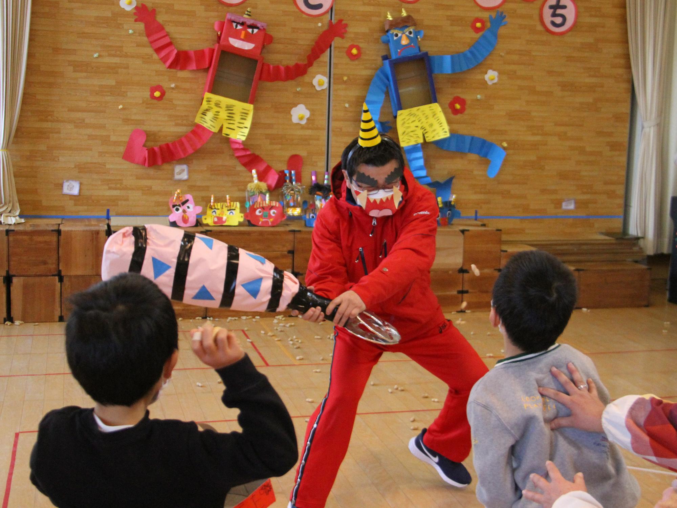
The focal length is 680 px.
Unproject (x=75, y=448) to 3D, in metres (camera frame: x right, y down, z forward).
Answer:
(-0.48, 0.35, 1.23)

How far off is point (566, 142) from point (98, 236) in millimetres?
4509

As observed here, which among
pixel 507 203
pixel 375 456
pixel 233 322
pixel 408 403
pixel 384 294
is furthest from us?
pixel 507 203

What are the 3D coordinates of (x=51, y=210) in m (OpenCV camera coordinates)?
(-2.42, -0.37, 5.73)

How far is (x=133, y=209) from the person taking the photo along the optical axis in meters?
5.88

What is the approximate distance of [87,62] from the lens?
5.65 m

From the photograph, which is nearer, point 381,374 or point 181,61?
point 381,374

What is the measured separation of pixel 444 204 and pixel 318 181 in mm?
1179

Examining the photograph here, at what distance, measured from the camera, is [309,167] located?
6.22 metres

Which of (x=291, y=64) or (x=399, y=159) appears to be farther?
(x=291, y=64)

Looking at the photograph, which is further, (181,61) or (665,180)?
(665,180)

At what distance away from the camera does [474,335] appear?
5270mm

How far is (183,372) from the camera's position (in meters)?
4.21

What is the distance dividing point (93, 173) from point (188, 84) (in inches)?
43.7

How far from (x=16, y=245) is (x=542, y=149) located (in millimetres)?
4829

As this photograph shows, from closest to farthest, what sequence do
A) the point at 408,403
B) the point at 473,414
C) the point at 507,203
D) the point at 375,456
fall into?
the point at 473,414 < the point at 375,456 < the point at 408,403 < the point at 507,203

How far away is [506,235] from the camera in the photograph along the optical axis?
670 centimetres

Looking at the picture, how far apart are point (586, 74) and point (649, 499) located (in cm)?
495

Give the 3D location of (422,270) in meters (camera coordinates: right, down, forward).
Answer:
(0.32, 0.06, 2.57)

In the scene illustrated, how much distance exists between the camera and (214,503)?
52.2 inches

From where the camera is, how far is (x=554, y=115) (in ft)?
22.0

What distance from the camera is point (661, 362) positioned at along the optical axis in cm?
463

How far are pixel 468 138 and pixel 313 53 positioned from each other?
1.65 m
